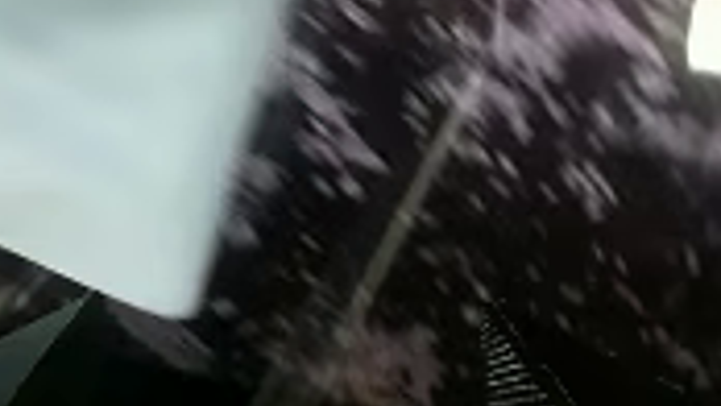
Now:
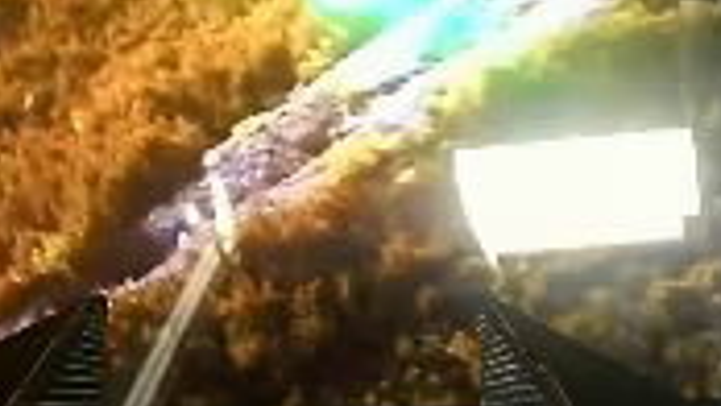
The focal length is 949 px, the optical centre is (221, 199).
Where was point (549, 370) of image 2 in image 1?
on the gripper
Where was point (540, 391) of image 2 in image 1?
on the gripper
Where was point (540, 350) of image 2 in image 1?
on the gripper
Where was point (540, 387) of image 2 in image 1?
on the gripper
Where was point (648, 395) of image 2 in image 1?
on the gripper
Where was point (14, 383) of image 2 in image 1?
on the gripper
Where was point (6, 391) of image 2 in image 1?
on the gripper
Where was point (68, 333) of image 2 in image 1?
on the gripper
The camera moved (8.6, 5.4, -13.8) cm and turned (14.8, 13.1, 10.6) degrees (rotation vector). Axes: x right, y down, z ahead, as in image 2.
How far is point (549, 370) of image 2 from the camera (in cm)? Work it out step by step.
Match in image 1: it moves with the camera, so can't triangulate
Depth by eye: about 15.1 cm
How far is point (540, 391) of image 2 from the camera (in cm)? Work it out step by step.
Match in image 1: it moves with the camera, so can't triangulate
Depth by eye: about 15.8 cm
